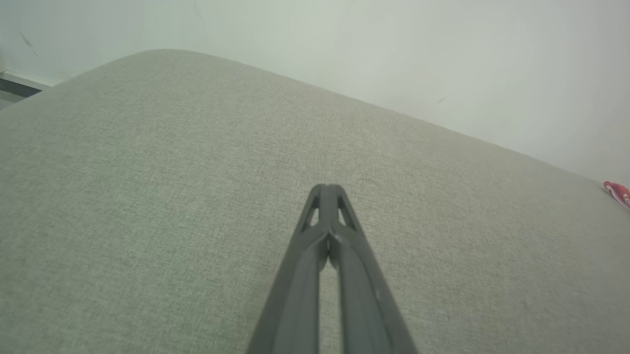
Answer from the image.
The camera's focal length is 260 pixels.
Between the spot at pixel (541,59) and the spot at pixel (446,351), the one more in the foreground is the spot at pixel (446,351).
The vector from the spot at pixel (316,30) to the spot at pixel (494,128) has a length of fifty centimetres.
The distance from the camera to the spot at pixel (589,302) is twenty-two centimetres.
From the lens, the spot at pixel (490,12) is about fifty-one centimetres away.
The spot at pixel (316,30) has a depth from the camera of fifty-six centimetres.
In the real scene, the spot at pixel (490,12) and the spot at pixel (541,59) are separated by sixteen centimetres, point to point.
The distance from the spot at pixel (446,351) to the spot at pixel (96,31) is eighty-eight centimetres.
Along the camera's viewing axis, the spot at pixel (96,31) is sixty centimetres out.
